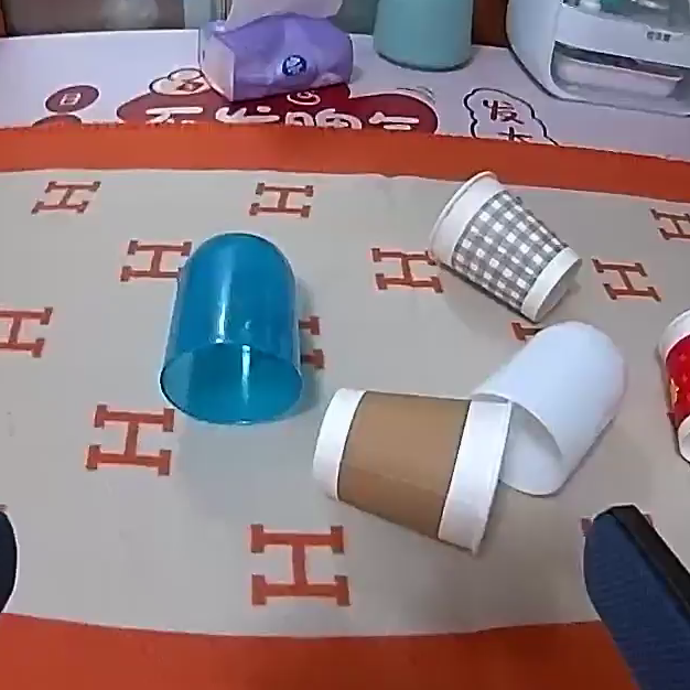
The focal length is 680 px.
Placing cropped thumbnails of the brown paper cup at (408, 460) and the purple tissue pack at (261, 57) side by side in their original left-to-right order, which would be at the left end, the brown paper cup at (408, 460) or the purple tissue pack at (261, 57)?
The purple tissue pack

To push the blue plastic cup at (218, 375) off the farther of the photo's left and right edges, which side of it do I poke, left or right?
Left

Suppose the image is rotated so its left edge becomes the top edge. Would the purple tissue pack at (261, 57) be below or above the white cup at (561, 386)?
Above

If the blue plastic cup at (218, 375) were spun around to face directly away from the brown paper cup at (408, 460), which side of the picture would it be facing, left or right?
Left

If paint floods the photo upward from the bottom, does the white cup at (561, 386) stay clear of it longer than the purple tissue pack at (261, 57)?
No

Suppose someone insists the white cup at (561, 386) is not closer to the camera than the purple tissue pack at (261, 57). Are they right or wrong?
Wrong

